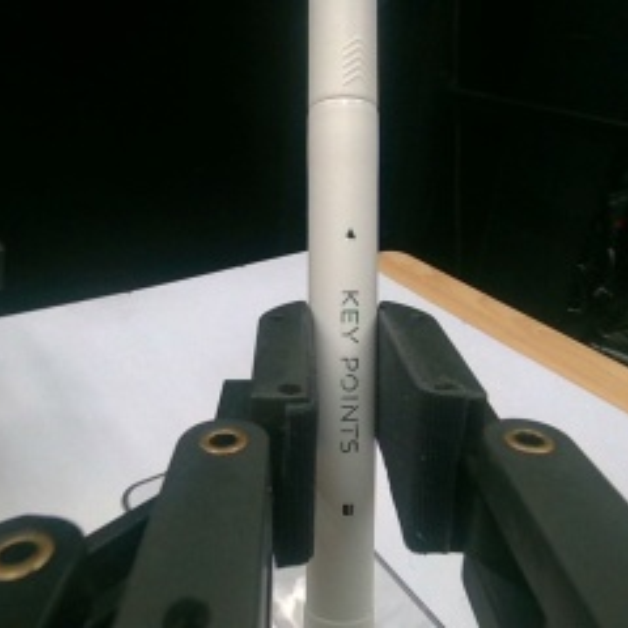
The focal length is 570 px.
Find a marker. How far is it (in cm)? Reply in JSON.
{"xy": [341, 124], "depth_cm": 9.8}
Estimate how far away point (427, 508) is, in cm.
7.7
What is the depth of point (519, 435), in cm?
7.1
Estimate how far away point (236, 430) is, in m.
0.07
